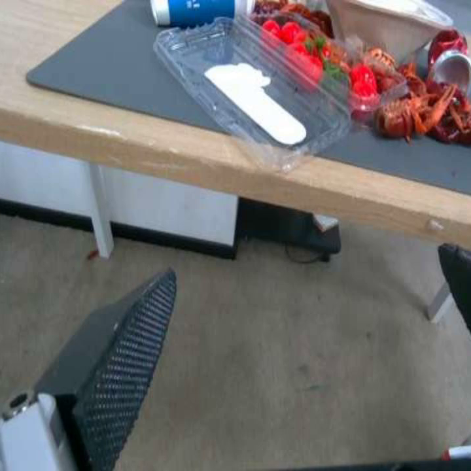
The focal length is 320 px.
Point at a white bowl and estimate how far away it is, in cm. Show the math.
Location: (400, 27)
Opposite edges: (333, 30), (440, 30)
Span in the image = 440 - 333 = 107 px
Physical span ≈ 13.5 cm
Distance = focal length * physical span / span in the image = 320 * 13.5 / 107 = 40.4 cm
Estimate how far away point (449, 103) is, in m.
0.33
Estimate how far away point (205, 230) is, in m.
1.12
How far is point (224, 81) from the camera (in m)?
0.31
